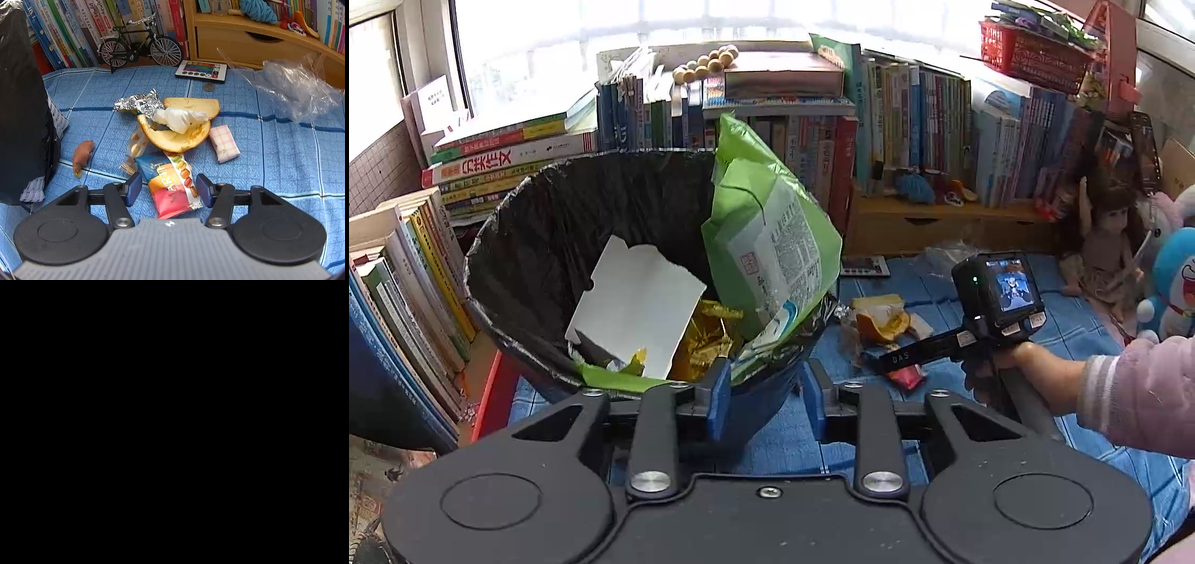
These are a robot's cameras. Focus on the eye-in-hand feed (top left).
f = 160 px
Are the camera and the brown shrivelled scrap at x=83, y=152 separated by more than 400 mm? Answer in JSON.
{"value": false}
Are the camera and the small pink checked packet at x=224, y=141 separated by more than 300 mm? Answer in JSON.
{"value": false}
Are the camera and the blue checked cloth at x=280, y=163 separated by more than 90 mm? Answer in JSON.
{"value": true}
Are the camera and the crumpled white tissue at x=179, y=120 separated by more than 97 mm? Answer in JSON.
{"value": true}
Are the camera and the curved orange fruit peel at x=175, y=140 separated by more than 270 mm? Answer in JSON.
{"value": false}
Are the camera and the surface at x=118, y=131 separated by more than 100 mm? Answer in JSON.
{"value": true}
